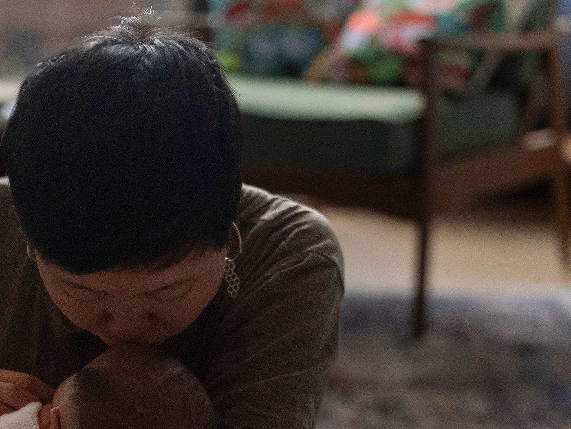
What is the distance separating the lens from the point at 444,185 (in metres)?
3.12

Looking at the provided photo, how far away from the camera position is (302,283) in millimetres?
1155

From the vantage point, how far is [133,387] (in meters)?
1.04

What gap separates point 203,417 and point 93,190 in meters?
0.21

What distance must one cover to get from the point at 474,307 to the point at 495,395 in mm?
597

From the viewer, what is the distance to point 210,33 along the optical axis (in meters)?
3.69

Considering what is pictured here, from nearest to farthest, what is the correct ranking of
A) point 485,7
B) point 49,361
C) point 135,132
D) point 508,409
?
point 135,132
point 49,361
point 508,409
point 485,7

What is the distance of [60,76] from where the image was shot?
0.97 m

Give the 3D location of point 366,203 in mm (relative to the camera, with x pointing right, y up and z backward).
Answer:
(185, 23, -3075)

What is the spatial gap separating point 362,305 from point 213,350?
7.33ft

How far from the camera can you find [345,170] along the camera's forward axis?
303 cm

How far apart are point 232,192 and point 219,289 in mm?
162

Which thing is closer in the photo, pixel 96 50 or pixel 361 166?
pixel 96 50

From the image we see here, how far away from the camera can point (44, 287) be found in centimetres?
119

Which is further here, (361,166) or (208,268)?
(361,166)

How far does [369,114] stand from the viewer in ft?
9.79

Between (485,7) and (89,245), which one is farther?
(485,7)

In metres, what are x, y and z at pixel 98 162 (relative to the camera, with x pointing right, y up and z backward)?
(-0.14, 0.04, -0.95)

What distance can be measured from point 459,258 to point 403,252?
164 mm

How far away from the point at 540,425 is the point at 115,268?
1.82 meters

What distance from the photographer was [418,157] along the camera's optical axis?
305 cm

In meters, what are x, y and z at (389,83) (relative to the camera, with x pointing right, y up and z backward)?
(0.26, 0.33, -3.45)

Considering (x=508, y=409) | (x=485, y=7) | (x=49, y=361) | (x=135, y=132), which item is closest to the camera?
(x=135, y=132)
